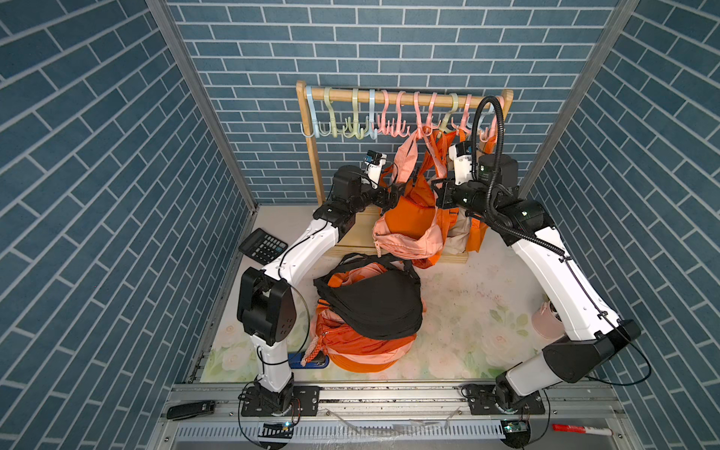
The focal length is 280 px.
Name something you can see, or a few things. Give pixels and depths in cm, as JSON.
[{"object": "black desk calculator", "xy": [260, 246], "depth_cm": 105.7}, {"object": "aluminium base rail", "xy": [588, 417], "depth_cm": 76.7}]
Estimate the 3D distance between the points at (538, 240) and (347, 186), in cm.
38.9
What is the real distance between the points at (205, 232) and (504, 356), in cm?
103.3
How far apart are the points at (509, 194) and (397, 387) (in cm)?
60.9
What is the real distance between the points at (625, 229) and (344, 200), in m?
0.74
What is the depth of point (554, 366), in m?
0.48
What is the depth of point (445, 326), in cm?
89.1
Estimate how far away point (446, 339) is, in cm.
86.6
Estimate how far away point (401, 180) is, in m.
0.80
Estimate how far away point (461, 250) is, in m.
0.97
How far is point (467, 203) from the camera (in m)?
0.58
